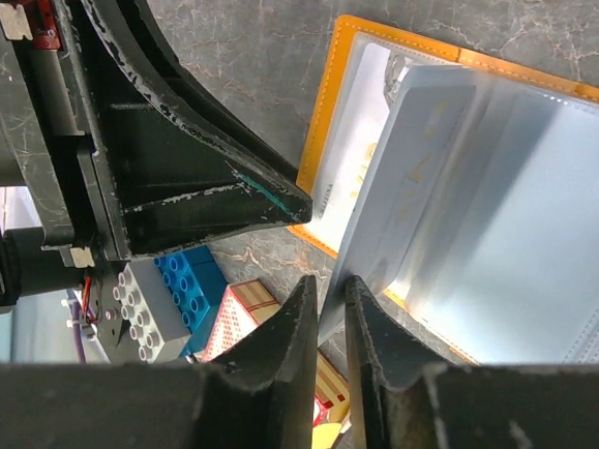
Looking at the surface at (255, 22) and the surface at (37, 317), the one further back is the surface at (37, 317).
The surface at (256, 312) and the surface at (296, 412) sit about 0.167m from each other.
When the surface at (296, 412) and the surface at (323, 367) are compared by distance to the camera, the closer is the surface at (296, 412).
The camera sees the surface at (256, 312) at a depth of 0.242m.
